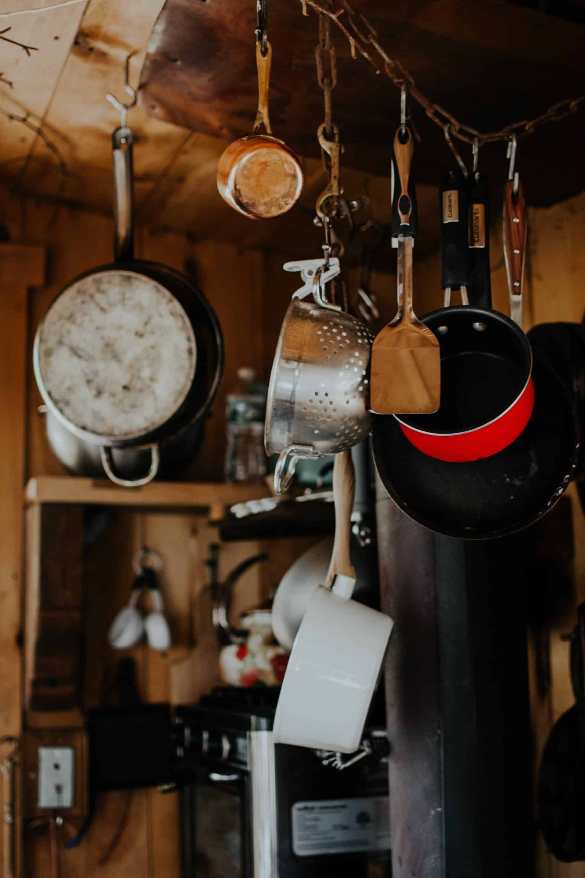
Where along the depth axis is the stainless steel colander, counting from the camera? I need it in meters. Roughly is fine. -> 1.7m.
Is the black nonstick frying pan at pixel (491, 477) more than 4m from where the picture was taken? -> No.
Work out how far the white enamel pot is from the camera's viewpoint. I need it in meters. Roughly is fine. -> 1.8m.
